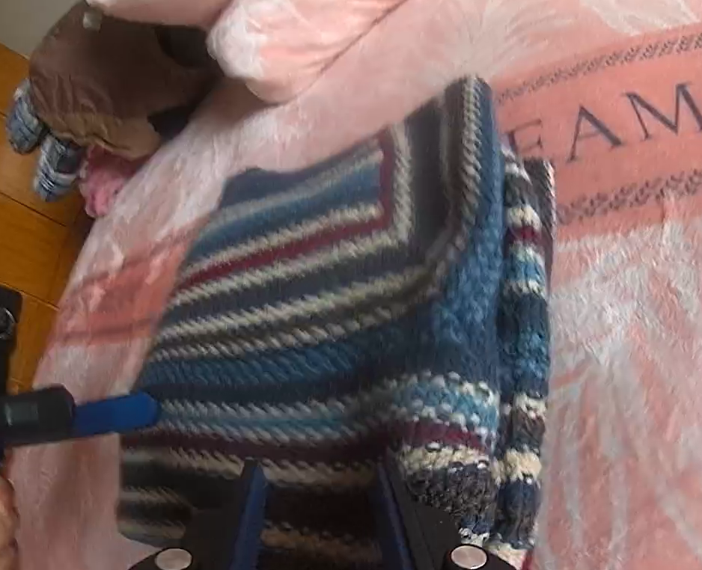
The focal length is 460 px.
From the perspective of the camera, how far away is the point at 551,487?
149 mm

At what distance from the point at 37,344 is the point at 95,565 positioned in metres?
1.779

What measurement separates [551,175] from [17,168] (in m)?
2.323

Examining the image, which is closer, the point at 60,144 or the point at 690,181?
the point at 690,181

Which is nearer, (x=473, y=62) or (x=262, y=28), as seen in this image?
(x=473, y=62)

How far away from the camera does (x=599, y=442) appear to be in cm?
14.5

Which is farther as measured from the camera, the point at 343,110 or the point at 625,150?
the point at 343,110

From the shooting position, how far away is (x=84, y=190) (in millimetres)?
1033

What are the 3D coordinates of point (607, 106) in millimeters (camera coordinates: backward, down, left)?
(-213, -103, -142)

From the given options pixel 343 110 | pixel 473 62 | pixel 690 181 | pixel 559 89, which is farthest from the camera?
pixel 343 110

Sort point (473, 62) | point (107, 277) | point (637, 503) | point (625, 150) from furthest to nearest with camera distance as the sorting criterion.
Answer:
1. point (107, 277)
2. point (473, 62)
3. point (625, 150)
4. point (637, 503)

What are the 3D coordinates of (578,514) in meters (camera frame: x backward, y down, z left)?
(-0.137, 0.079, -0.084)

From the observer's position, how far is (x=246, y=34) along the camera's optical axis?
0.434m

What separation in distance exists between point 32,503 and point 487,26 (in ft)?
2.721

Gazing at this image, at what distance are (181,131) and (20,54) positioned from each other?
1986 millimetres

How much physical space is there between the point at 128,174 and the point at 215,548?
103.5 centimetres

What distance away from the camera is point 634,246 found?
172 mm

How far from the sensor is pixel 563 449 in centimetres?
15.3

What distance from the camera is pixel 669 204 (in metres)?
0.168

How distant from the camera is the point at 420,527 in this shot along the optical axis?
0.083 metres

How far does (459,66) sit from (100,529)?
20.70 inches

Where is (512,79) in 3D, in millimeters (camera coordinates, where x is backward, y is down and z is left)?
(-274, -140, -108)

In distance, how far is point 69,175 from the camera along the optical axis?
3.084ft
